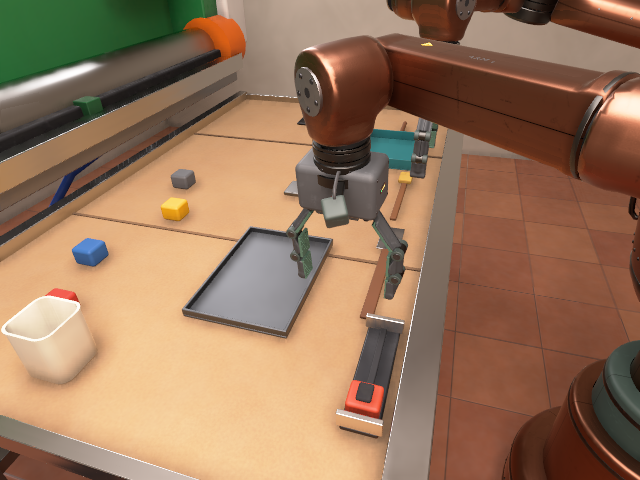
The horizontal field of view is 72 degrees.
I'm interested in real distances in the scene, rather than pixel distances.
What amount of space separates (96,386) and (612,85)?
798 mm

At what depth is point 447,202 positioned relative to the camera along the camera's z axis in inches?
45.92

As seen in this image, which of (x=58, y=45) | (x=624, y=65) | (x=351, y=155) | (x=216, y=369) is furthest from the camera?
(x=624, y=65)

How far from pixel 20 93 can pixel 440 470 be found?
1648mm

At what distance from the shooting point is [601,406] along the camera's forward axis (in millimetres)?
976

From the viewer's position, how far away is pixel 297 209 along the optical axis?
3.976 ft

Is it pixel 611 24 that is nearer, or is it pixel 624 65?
pixel 611 24

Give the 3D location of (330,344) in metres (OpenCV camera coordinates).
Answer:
(0.019, 0.191, 0.798)

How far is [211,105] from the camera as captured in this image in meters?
3.834

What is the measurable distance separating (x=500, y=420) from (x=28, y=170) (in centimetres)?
163.0

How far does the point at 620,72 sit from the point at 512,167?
317.6cm

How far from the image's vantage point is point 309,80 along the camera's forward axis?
0.405 metres

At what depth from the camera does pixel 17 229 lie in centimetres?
108.7

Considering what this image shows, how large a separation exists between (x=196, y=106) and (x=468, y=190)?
246.0 centimetres

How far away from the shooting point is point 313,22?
321.1 centimetres

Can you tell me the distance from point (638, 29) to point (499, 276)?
148.6 centimetres

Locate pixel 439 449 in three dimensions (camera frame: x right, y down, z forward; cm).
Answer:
(38.8, 68.1, 141.9)

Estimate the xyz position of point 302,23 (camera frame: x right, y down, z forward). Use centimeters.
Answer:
(-13.0, -160.6, 323.7)

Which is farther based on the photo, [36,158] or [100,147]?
[100,147]

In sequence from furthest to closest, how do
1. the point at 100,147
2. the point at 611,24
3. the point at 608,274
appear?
1. the point at 608,274
2. the point at 100,147
3. the point at 611,24

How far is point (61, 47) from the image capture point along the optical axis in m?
1.498

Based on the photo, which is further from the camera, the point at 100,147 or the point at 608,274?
the point at 608,274

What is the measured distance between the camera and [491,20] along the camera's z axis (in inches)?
113.22
